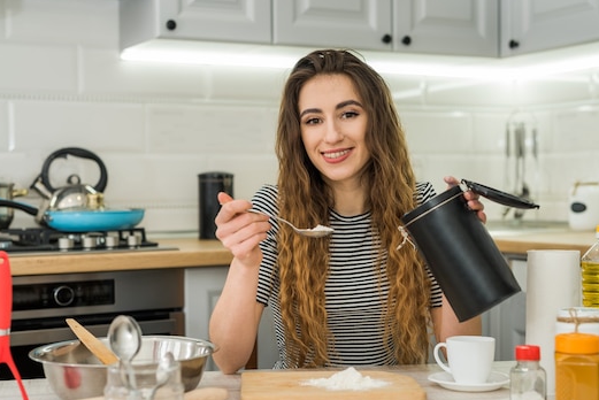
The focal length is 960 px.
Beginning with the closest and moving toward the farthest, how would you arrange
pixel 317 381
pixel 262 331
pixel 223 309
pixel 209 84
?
pixel 317 381 < pixel 223 309 < pixel 262 331 < pixel 209 84

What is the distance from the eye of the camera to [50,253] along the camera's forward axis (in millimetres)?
2552

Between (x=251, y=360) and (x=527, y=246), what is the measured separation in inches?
40.2

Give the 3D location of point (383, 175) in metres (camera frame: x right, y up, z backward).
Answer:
(0.19, 0.06, -2.13)

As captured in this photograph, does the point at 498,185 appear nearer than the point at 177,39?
No

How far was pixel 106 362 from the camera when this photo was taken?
142cm

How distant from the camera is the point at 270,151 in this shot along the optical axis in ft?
11.2

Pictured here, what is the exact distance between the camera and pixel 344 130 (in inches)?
82.8

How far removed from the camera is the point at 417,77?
367cm

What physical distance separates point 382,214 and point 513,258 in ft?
3.01

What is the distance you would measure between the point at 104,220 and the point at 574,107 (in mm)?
1796

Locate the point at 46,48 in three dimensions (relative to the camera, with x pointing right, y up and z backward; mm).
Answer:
(-812, 485, -3078)

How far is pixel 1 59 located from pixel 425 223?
2.06 metres

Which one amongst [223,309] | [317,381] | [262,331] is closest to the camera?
[317,381]

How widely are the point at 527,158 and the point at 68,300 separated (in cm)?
198

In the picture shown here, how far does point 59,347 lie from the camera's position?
149 centimetres

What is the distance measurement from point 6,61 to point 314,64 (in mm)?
1295

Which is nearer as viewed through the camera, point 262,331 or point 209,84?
point 262,331

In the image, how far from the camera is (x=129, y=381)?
1.13 meters

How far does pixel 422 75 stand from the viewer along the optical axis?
3674 millimetres

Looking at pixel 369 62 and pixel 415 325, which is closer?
pixel 415 325

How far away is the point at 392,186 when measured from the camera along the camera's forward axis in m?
2.13

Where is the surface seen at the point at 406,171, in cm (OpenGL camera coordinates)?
(25, 7, -222)
